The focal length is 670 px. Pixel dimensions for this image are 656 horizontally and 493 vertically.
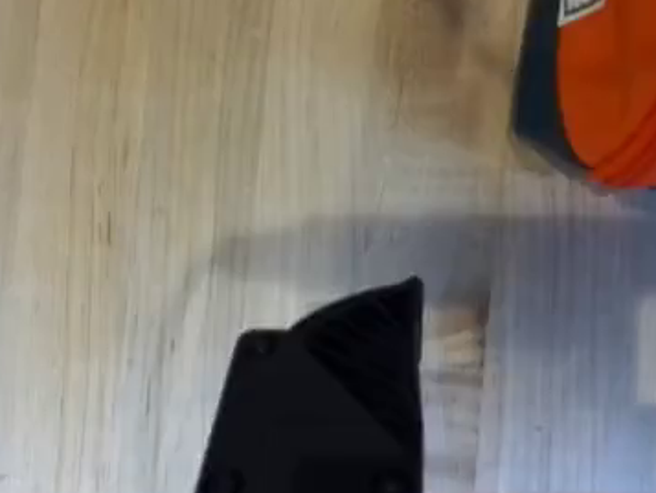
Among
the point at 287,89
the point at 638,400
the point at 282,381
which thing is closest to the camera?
the point at 282,381

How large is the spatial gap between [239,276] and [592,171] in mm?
135

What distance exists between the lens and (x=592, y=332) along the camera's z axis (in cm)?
23.5

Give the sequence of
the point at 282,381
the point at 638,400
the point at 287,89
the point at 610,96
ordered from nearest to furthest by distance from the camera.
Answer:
the point at 282,381 < the point at 610,96 < the point at 638,400 < the point at 287,89

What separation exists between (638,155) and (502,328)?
83 mm

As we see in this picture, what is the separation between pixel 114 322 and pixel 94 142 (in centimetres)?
7.0

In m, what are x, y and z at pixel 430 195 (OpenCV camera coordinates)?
(0.039, -0.019, 0.250)

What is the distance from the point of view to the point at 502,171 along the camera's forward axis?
0.245m

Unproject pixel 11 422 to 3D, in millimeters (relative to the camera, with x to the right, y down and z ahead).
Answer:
(-120, 68, 276)

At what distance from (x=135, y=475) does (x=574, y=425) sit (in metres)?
0.167

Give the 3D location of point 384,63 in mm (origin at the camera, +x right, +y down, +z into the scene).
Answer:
(22, -69, 257)

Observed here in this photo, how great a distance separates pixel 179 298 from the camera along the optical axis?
0.266 meters

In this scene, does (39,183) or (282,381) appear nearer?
(282,381)

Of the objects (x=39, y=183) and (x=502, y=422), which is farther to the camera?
(x=39, y=183)

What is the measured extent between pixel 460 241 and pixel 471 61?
0.224ft

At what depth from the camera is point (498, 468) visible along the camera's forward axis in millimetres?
238

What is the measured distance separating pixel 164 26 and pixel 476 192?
137mm

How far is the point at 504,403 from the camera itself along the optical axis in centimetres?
23.9

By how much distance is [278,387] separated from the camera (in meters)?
0.131

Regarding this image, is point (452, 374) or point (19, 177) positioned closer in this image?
point (452, 374)

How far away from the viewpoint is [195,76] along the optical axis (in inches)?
10.66

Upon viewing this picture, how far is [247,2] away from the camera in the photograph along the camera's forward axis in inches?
10.58

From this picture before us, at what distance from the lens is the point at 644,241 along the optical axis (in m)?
0.234
